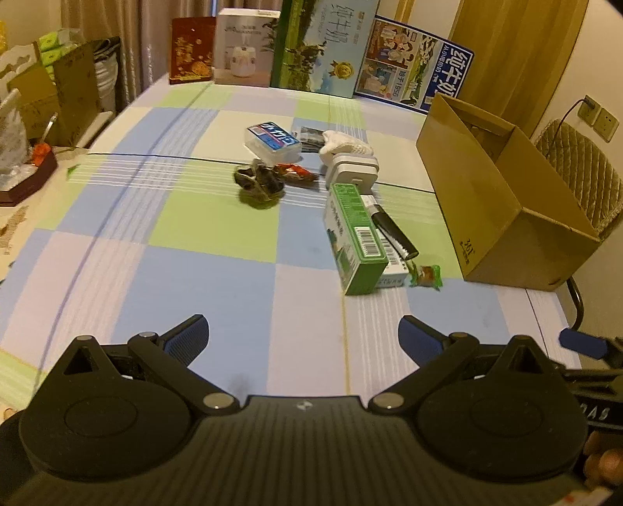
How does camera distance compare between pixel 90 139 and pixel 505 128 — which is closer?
pixel 505 128

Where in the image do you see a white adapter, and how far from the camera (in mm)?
(355, 171), 366 mm

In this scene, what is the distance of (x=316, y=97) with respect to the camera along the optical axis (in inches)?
24.21

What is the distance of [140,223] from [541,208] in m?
0.64

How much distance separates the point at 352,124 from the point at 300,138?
170 mm

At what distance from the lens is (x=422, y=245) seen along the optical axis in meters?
0.37

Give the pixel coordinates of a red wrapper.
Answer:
[294,173]

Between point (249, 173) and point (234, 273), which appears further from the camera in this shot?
point (249, 173)

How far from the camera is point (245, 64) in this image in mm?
563

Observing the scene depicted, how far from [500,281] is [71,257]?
548 mm

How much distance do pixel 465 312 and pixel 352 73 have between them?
574 millimetres

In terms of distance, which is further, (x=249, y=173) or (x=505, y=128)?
(x=505, y=128)

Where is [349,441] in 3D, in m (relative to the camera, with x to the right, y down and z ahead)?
(0.009, 0.039, 0.048)

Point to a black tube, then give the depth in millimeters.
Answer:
(393, 229), 324 millimeters

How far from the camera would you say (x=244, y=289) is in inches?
11.15

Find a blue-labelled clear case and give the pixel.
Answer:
(275,141)

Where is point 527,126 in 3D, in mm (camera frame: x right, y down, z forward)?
(836, -456, 782)

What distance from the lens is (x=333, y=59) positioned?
56.5 centimetres

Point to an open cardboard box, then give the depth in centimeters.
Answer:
[503,202], 26.9 centimeters

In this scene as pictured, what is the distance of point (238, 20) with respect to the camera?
472 millimetres

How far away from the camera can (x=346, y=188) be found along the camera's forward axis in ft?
1.06

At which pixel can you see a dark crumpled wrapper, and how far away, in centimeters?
[258, 183], 33.6 centimeters

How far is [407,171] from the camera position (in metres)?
0.48
